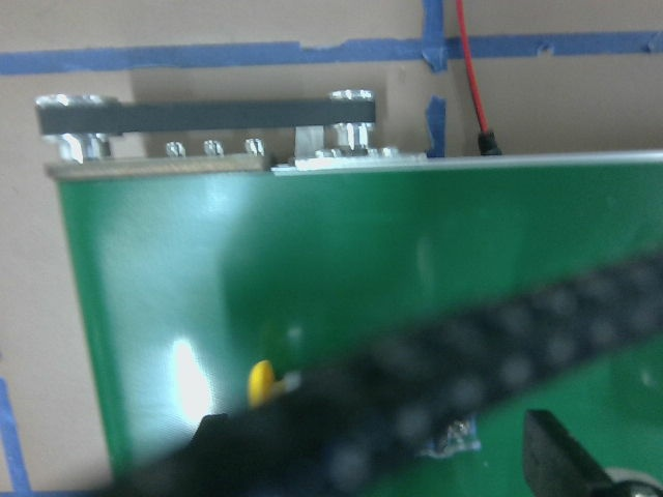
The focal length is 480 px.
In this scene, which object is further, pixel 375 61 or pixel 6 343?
pixel 6 343

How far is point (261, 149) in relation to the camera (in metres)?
0.176

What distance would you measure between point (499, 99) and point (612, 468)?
0.172 metres

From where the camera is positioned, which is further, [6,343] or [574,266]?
[6,343]

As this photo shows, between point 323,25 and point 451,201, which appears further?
point 323,25

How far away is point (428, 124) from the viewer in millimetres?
237

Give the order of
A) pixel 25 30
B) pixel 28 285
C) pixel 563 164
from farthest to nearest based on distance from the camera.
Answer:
pixel 28 285
pixel 25 30
pixel 563 164

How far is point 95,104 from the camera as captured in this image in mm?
167

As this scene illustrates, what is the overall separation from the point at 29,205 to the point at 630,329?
0.914ft

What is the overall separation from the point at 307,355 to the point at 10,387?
194 mm

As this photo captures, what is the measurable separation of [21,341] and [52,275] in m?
0.044

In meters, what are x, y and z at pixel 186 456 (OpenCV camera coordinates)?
(-0.037, 0.052, 0.121)

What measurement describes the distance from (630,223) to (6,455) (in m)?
0.344

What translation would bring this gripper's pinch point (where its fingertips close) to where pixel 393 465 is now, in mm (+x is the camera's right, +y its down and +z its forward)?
(6, 10, -10)

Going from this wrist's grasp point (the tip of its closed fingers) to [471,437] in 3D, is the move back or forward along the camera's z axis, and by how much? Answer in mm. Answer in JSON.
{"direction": "forward", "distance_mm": 36}

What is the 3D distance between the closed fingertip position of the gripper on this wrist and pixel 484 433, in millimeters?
63

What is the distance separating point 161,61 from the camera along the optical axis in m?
0.227

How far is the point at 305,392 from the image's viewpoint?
0.508ft

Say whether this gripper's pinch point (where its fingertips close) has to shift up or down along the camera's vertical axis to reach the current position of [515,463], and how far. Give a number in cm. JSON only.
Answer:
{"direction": "down", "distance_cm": 3.2}

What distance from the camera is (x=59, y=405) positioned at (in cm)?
27.3

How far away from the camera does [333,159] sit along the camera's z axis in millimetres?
170

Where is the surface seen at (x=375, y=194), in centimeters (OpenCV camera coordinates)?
(1.5, -2.0, 17.2)

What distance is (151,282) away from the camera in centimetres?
17.9

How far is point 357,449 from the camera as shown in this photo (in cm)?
14.3

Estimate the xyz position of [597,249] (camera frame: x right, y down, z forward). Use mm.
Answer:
(98, -1, 179)

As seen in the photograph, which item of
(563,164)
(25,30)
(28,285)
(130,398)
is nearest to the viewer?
(563,164)

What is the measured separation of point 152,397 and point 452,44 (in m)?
0.205
